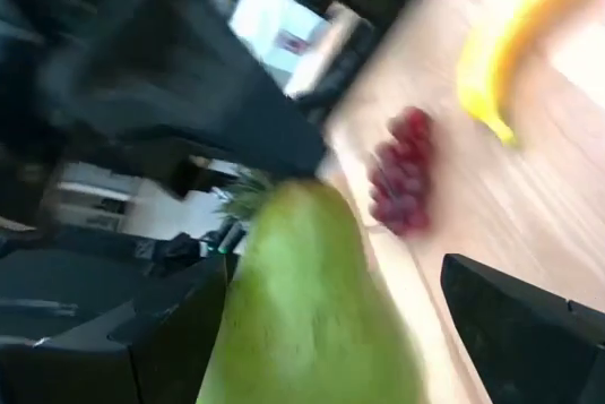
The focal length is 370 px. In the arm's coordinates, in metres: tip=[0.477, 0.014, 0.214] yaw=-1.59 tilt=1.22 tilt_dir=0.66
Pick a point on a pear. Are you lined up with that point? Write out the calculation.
Pear: at (313, 306)
Going straight down, the gripper lands at: (333, 268)
Error right in the picture ~ -0.001 m
Error up in the picture ~ -0.011 m
Picture right, in the arm's axes = (cos(yaw), sin(yaw)) = (cos(-1.59), sin(-1.59)) = (-0.019, -1.000)
Picture up, in the arm's axes = (-sin(yaw), cos(yaw)) = (1.000, -0.019)
Move = error right * picture right + error up * picture up = -0.001 * (-0.019, -1.000) + (-0.011) * (1.000, -0.019) = (-0.011, 0.001) m
New position = tip + move = (0.477, 0.014) + (-0.011, 0.001) = (0.466, 0.015) m
Length of the move = sqrt((-0.011)**2 + 0.001**2) = 0.011 m
Lined up (within 0.02 m)? 0.011 < 0.02, so yes
